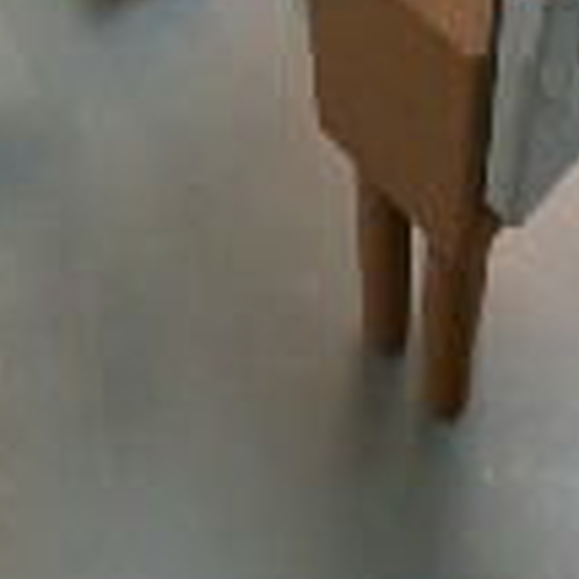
checking depth order, the spot at (457, 73) or the spot at (154, 495) nearer the camera? Tell me briefly.
Looks like the spot at (457, 73).

Could you work out the distance between the spot at (262, 462) and the spot at (89, 359)? Tell me briefly.
Somewhere around 5.1 centimetres.

Distance of the spot at (321, 349) from the lens? Tell me briefly.
Roughly 21.6 centimetres from the viewpoint.

Estimate depth: the spot at (197, 511). Tell me briefly.
Close to 20.2 centimetres.

Give me the range from the camera to the spot at (262, 462). Tell me briefly.
Looks like 20.5 centimetres.

Along the viewing direction, how far away is the spot at (2, 435)? Tell me briefly.
The depth is 21.8 centimetres.

